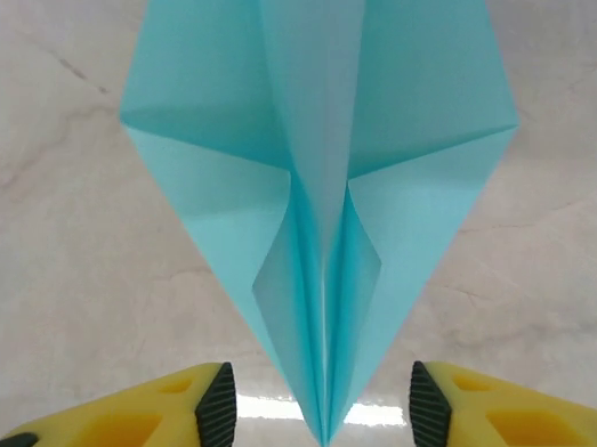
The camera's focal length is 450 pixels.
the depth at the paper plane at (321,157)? Roughly 11.6 cm.
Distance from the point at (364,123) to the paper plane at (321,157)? It's about 1.6 cm.
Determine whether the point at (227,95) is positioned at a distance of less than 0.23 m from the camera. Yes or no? Yes
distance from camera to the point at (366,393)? Its depth is about 16.0 cm.
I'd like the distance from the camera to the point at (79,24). The camera is 14.0 cm from the point at (79,24).
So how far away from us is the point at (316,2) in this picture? It's about 11.3 cm away.
